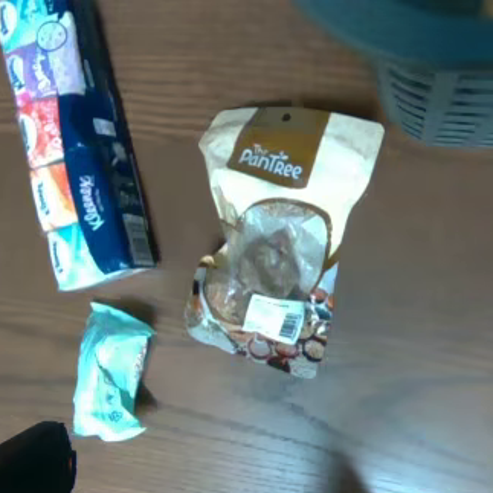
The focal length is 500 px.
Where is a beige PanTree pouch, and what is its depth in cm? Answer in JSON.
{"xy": [290, 157], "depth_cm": 39.0}
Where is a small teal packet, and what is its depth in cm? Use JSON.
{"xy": [118, 335], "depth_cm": 42.2}
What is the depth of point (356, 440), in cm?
43.1
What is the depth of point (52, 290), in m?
0.483
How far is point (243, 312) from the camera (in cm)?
41.0
